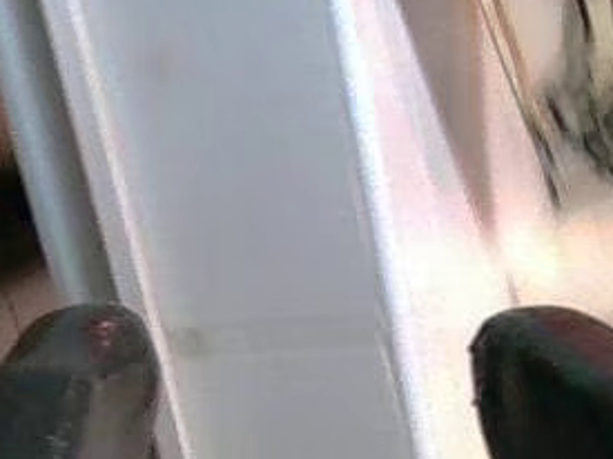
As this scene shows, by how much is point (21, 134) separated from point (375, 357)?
0.220 metres

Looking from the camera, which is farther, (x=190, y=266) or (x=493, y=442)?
(x=190, y=266)

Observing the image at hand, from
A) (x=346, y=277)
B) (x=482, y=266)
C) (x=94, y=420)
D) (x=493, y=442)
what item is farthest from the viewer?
(x=482, y=266)

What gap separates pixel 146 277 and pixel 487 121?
0.873 feet

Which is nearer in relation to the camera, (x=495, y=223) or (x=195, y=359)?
(x=195, y=359)

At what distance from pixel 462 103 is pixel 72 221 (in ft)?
0.807

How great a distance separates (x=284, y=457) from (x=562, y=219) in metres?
0.371

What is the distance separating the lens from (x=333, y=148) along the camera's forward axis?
42.3 cm

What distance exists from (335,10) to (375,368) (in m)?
0.173

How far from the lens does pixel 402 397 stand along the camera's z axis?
44.7 cm

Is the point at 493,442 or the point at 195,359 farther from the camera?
the point at 195,359

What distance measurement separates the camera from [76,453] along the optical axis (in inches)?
2.70

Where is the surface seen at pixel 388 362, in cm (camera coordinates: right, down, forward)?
(4.0, 6.5, 44.4)

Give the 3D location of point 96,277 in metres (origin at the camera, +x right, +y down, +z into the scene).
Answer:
(-0.115, 0.027, 0.487)

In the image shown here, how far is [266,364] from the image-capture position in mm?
469

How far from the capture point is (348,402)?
1.505 ft

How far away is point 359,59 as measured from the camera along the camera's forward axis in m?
0.411

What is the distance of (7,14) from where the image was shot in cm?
45.9

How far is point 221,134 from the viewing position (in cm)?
44.2

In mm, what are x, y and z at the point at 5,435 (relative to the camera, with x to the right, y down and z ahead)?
(-23, 16, 68)

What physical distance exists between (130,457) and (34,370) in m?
0.018

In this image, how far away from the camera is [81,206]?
0.478m

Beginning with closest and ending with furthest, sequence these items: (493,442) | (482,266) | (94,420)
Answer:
(94,420)
(493,442)
(482,266)
